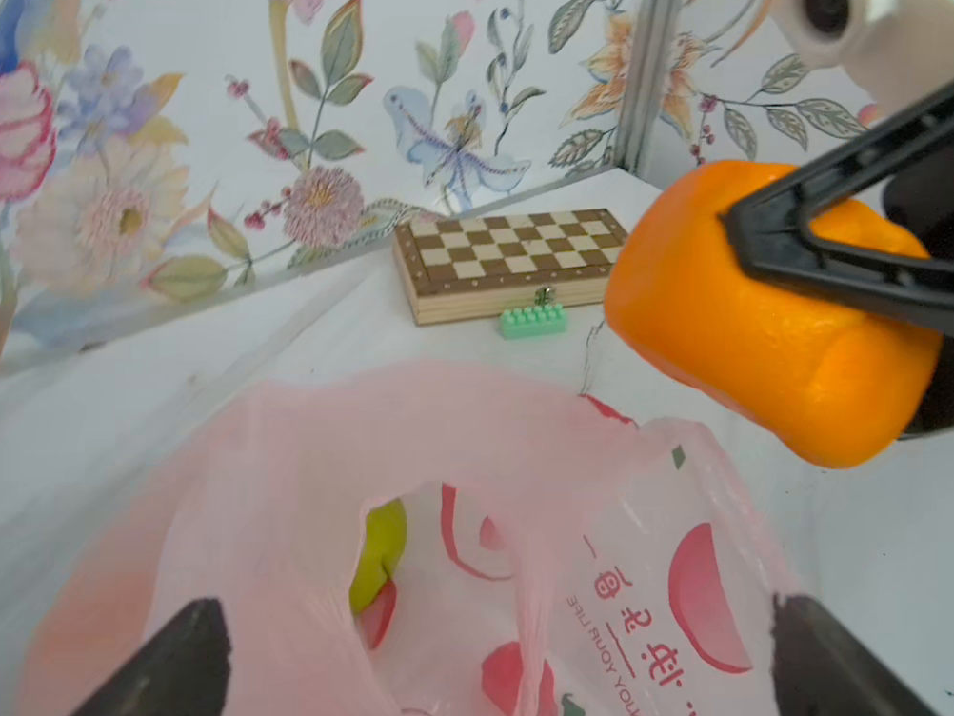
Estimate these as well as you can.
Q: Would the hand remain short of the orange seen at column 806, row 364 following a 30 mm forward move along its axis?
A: Yes
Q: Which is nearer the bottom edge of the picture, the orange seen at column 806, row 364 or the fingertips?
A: The fingertips
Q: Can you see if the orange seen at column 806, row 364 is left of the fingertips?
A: No
